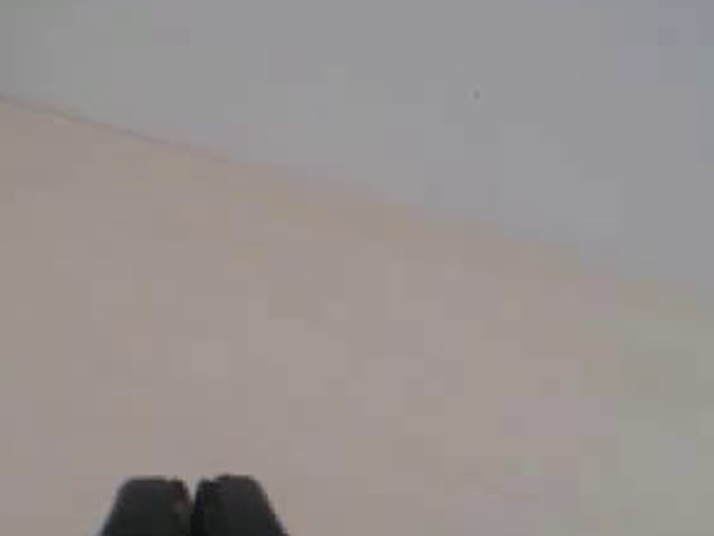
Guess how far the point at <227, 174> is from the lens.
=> 0.66 meters
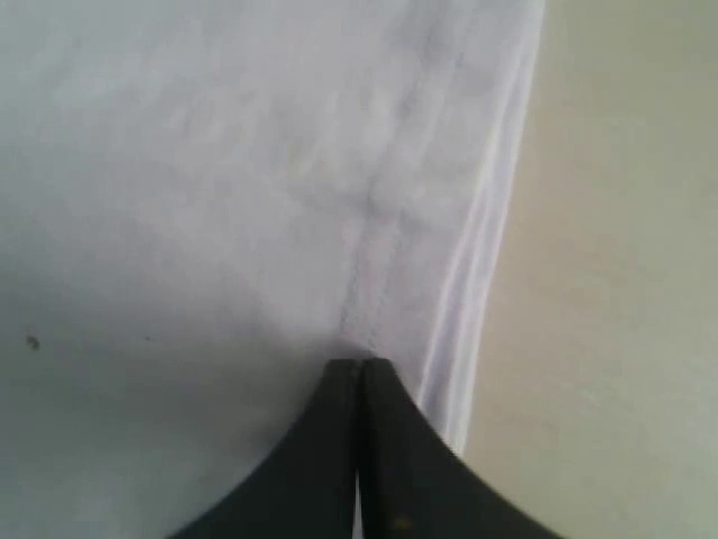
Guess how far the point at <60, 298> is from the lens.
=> 0.14 meters
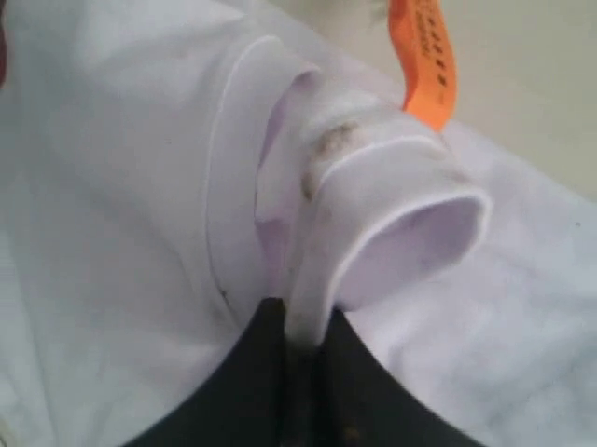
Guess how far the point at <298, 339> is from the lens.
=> 0.10 meters
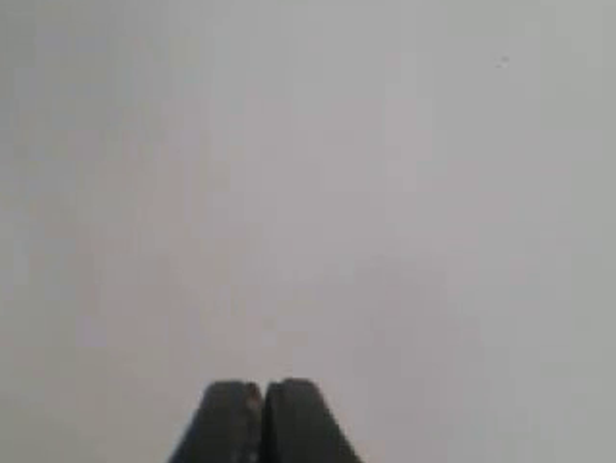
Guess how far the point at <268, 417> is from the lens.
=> 0.10 meters
